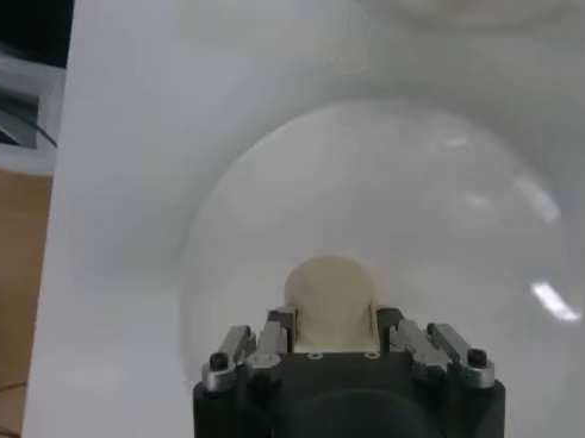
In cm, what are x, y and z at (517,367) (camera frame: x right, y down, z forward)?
(18.6, 12.3, 30.9)

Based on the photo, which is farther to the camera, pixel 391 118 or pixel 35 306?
pixel 35 306

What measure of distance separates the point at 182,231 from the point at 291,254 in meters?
0.085

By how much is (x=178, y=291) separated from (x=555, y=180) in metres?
0.323

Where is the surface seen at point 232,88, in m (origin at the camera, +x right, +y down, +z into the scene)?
(-0.045, -0.100, 0.307)

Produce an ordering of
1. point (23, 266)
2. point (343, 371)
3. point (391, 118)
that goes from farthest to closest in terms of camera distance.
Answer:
point (23, 266) > point (391, 118) > point (343, 371)

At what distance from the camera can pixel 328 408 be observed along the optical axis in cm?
12.7

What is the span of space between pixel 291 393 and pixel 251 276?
17.1cm

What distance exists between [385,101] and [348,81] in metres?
0.033

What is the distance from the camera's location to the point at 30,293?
3.392 ft

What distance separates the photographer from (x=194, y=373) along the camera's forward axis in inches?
11.93

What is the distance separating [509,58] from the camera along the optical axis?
31.4 centimetres

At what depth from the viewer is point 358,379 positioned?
5.71 inches

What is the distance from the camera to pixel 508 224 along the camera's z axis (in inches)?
11.93

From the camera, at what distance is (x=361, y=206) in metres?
0.307

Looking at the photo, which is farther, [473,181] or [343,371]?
[473,181]

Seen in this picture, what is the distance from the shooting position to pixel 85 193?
306 millimetres

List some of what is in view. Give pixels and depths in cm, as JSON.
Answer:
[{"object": "plate", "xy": [410, 202], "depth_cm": 30.9}]
